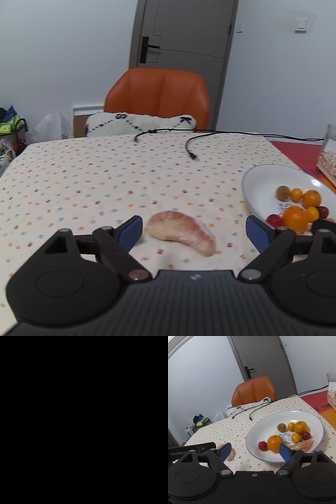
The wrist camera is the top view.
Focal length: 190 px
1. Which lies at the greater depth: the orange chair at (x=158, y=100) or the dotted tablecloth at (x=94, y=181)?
the orange chair
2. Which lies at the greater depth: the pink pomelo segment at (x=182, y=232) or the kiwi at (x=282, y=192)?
the kiwi
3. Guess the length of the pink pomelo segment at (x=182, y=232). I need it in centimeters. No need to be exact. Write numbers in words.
nine centimetres
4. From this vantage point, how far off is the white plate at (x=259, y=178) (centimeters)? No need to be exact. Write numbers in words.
thirty-three centimetres
